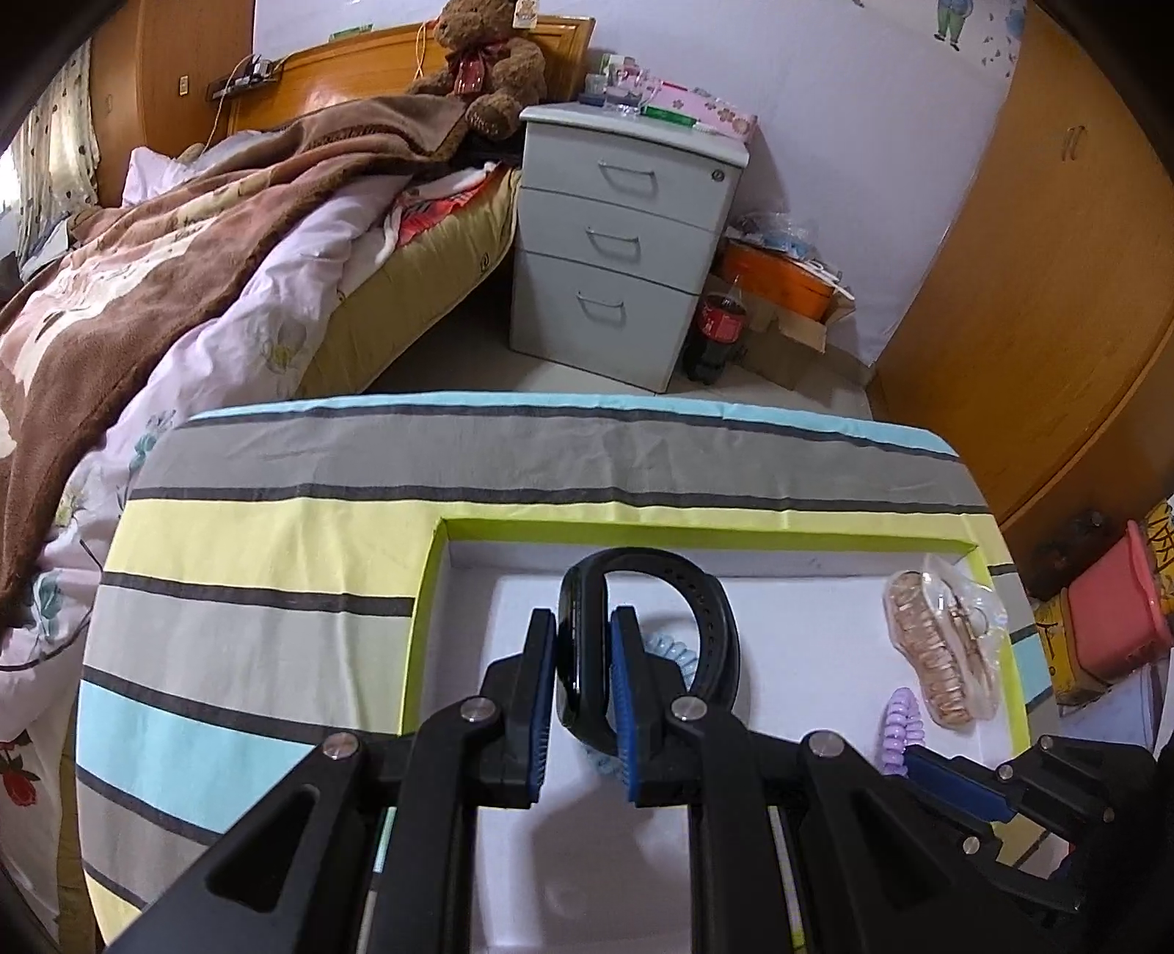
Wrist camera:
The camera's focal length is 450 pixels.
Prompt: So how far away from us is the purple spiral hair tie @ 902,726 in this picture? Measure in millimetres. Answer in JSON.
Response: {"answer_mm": 129}

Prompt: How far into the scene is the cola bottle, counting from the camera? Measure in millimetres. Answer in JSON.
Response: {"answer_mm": 943}

